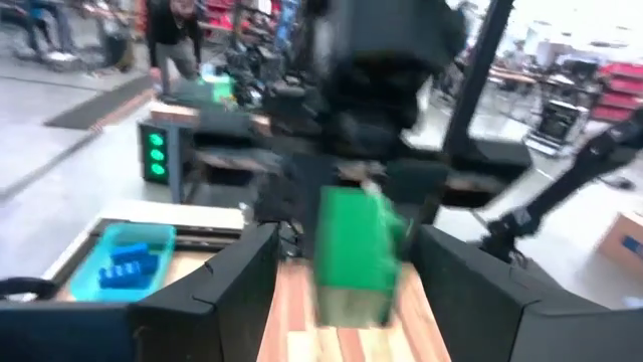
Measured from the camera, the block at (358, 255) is 0.095 m away.
